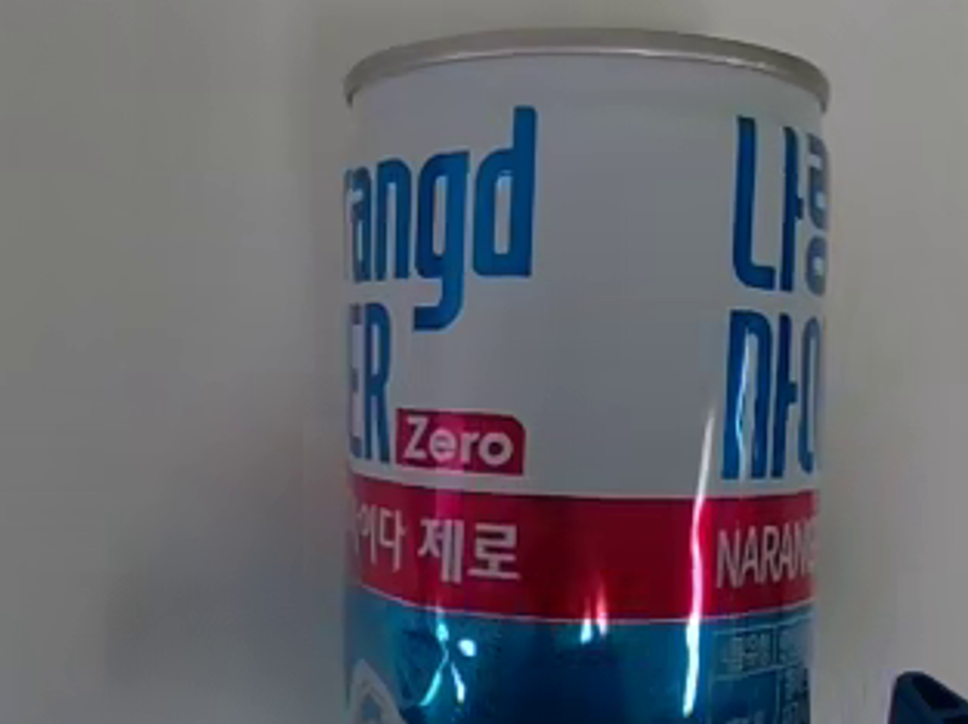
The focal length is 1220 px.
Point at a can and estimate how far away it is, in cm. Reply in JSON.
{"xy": [576, 713], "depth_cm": 11.1}
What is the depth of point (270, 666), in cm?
15.5
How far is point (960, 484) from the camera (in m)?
0.165
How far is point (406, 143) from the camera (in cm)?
11.6
